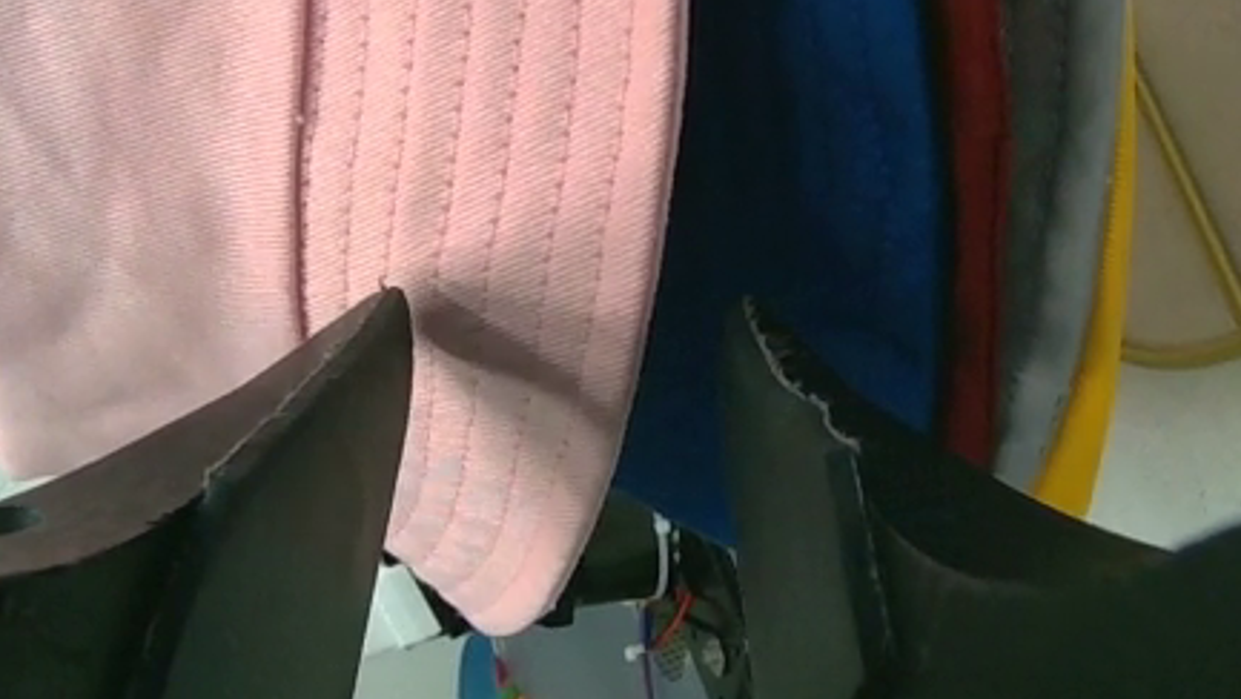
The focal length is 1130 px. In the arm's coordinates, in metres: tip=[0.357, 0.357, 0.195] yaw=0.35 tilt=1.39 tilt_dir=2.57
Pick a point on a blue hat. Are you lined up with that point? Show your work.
Blue hat: pixel (803, 213)
Spot straight below the gripper: (563, 319)
Gap right in the image ~ 0.012 m
Gap up in the image ~ 0.015 m
Image right, in the arm's axes = (cos(yaw), sin(yaw)) = (cos(0.35), sin(0.35)) = (0.939, 0.343)
Image up, in the arm's axes = (-sin(yaw), cos(yaw)) = (-0.343, 0.939)
Move = gap right * image right + gap up * image up = 0.012 * (0.939, 0.343) + 0.015 * (-0.343, 0.939) = (0.006, 0.018) m
Target = tip + move = (0.357, 0.357) + (0.006, 0.018) = (0.363, 0.375) m
Length of the move = sqrt(0.006**2 + 0.018**2) = 0.019 m
Lined up (within 0.02 m)? 0.019 < 0.02, so yes
